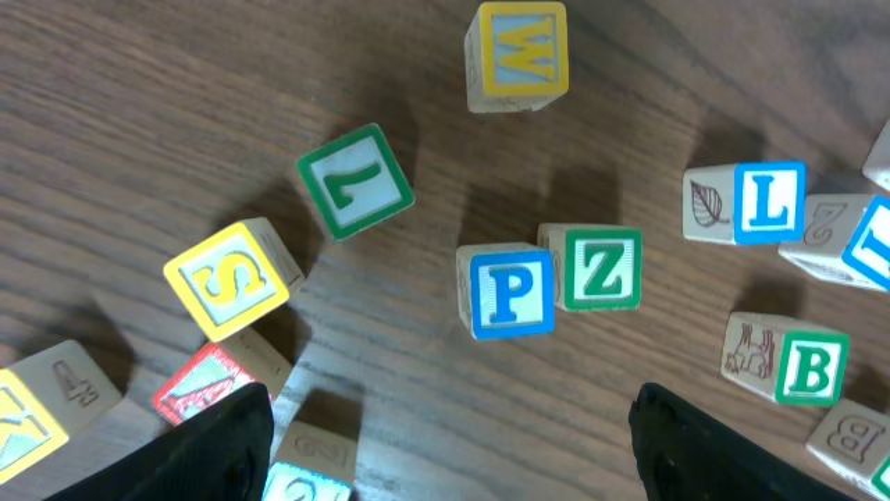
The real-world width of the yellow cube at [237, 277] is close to 0.036 m.
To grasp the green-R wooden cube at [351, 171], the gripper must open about 0.030 m.
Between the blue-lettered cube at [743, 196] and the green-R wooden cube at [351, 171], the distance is 0.143 m.
